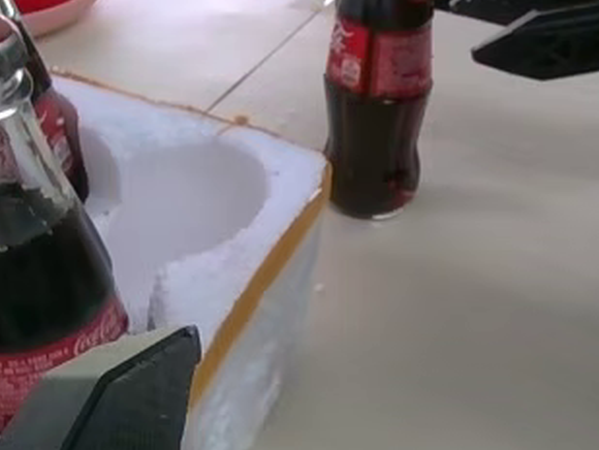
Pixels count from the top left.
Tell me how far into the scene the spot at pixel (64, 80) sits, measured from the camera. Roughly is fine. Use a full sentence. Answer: The spot at pixel (64, 80) lies at roughly 329 millimetres from the camera.
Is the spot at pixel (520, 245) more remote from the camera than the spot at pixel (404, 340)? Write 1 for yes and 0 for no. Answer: 1
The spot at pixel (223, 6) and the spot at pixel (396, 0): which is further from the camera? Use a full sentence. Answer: Seen from the camera, of the spot at pixel (223, 6) and the spot at pixel (396, 0) the further one is the spot at pixel (223, 6).
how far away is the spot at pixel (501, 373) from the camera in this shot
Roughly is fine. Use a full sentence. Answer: The camera is separated from the spot at pixel (501, 373) by 336 millimetres.
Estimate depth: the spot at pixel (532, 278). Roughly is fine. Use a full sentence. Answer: From the lens, the spot at pixel (532, 278) is about 390 millimetres away.
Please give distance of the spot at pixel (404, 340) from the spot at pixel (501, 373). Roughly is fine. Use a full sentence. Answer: The vector from the spot at pixel (404, 340) to the spot at pixel (501, 373) has a length of 47 millimetres.
